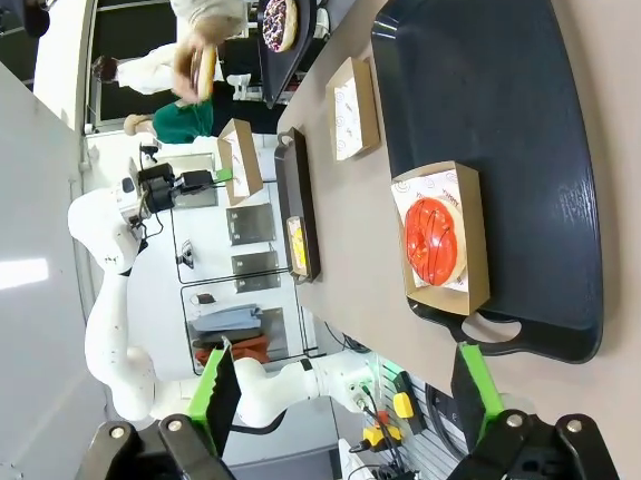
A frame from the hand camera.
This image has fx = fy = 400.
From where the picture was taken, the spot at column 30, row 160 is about 2.85m away.
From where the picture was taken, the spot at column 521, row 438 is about 0.08m away.
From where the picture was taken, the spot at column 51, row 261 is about 3.20m away.
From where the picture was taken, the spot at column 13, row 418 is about 1.94m away.
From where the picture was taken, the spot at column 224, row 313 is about 4.45m away.
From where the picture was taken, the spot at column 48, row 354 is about 2.77m away.
